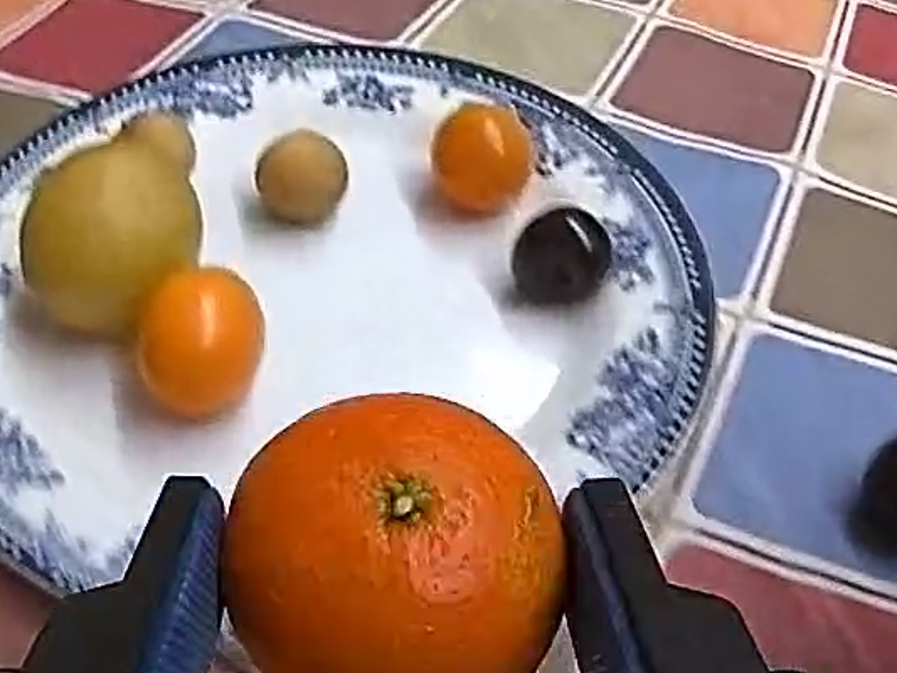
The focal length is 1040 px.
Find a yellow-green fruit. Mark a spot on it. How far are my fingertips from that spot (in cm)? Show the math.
Where the fingertips would meet: at (390, 513), depth ≈ 13.1 cm
Yellow-green fruit: at (110, 231), depth ≈ 24.8 cm
Ahead = object depth - fingertip depth = 24.8 - 13.1 = 11.7 cm
Right of the fingertips ≈ -6.9 cm
Down from the fingertips ≈ -3.8 cm
Total distance = √(ahead² + right² + down²) = √(11.7² + (-6.9)² + (-3.8)²) = 14.1 cm
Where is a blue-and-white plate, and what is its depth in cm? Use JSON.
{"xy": [404, 328], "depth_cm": 27.5}
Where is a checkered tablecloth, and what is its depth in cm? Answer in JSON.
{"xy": [741, 42], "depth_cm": 39.4}
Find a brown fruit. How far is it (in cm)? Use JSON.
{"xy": [302, 177], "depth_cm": 29.5}
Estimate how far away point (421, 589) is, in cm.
10.3
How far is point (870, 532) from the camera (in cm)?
22.7
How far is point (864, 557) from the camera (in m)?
0.222
